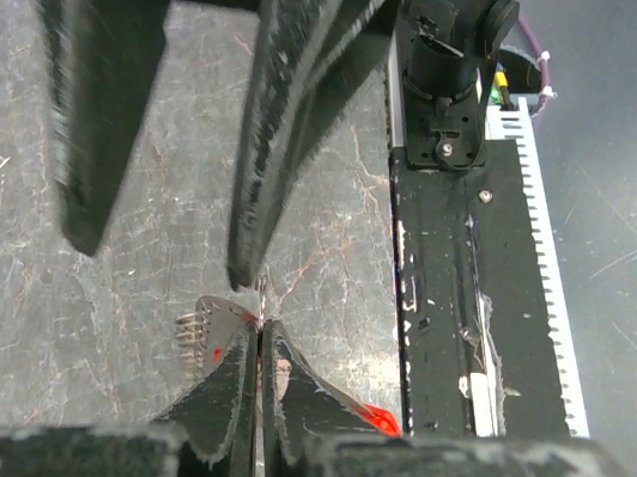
1. is the white toothed strip left of the jaws
No.
2. In the direction the gripper is pointing, how far off is the white toothed strip?
Roughly 0.326 m.
